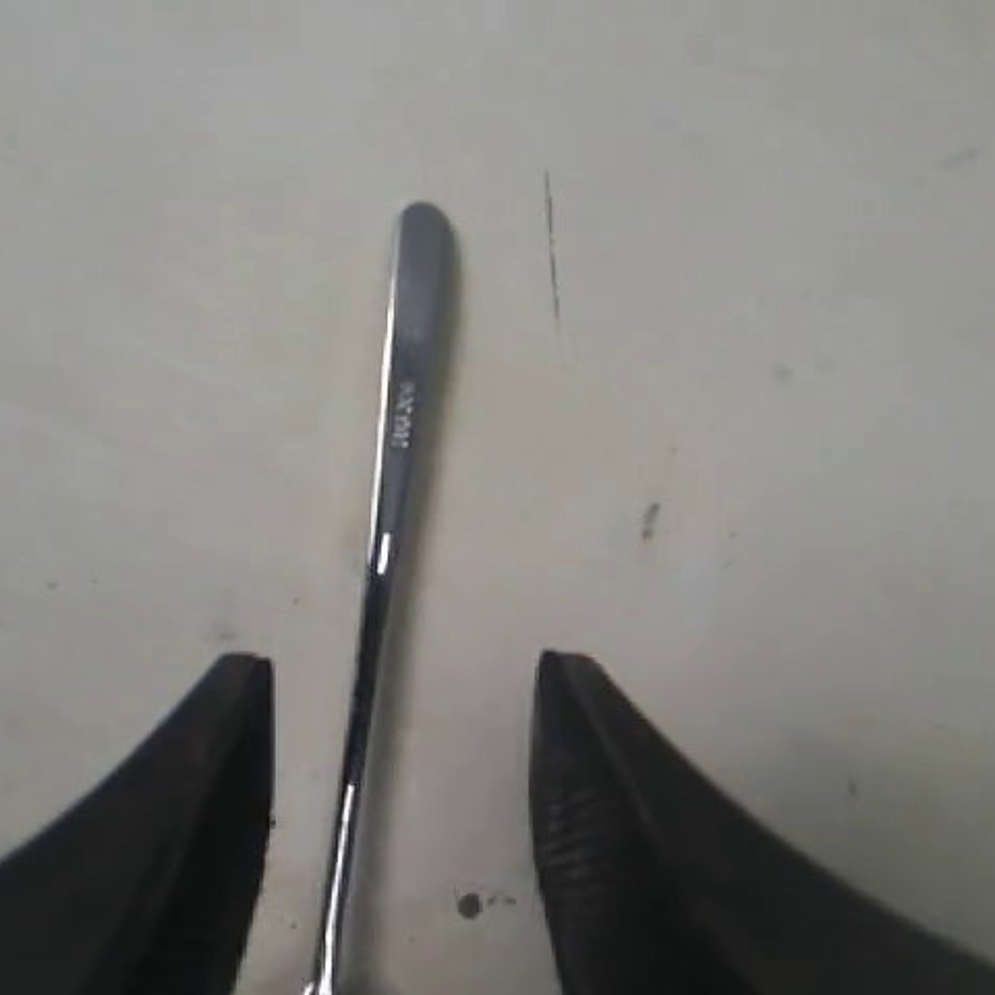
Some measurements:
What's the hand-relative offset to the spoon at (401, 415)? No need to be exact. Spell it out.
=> left: zero centimetres; up: one centimetre; forward: eight centimetres
